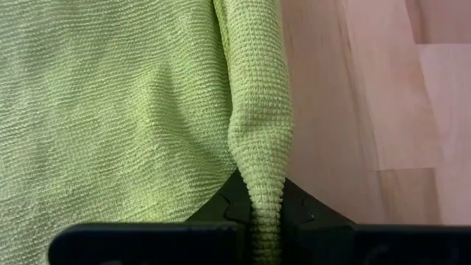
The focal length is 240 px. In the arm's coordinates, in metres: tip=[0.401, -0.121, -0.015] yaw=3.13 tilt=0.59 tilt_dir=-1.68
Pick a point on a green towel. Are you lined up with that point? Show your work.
Green towel: at (146, 107)
Spot straight below the gripper: (259, 176)
Error right in the image ≈ -0.051 m
Error up in the image ≈ 0.030 m
Image right, in the arm's axes = (cos(yaw), sin(yaw)) = (cos(3.13), sin(3.13)) = (-1.000, 0.012)
Image up, in the arm's axes = (-sin(yaw), cos(yaw)) = (-0.012, -1.000)
Move = error right · image right + error up · image up = -0.051 · (-1.000, 0.012) + 0.030 · (-0.012, -1.000) = (0.051, -0.031) m
New position = tip + move = (0.401, -0.121) + (0.051, -0.031) = (0.452, -0.152) m
Distance to move = √(0.051² + (-0.031)²) = 0.060 m
Lined up (within 0.02 m)? 0.060 ≥ 0.02, so no
